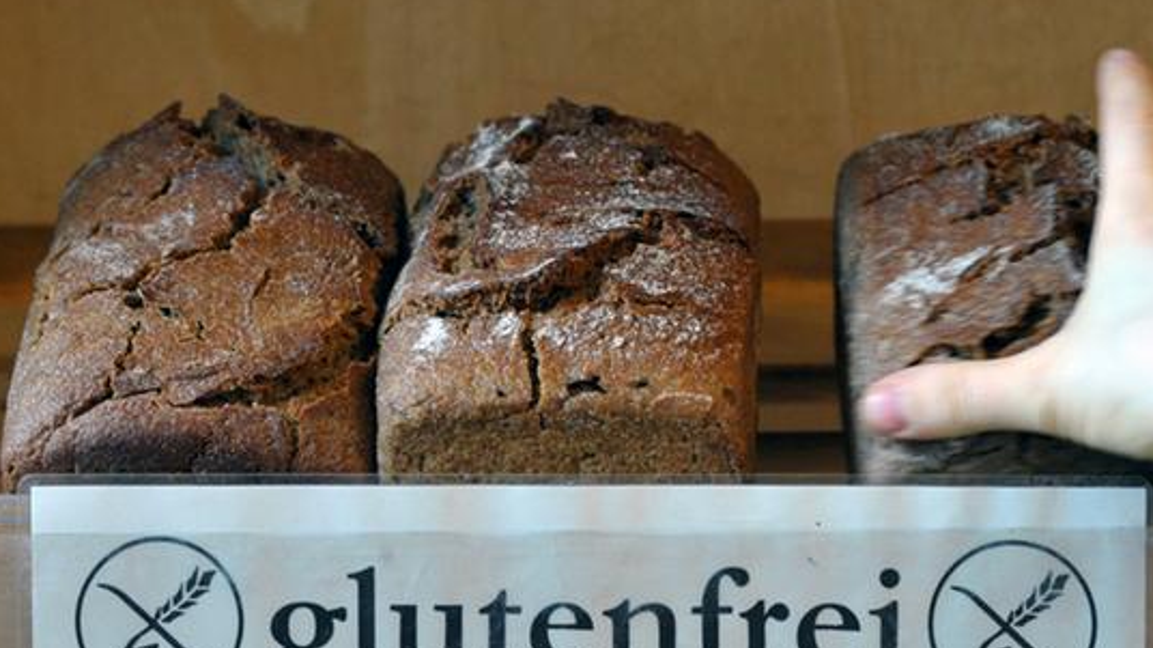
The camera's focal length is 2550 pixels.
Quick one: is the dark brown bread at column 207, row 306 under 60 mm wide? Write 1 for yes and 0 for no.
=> 0
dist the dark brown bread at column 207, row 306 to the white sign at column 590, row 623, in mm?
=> Approximately 151 mm.
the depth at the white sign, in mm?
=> Approximately 674 mm.
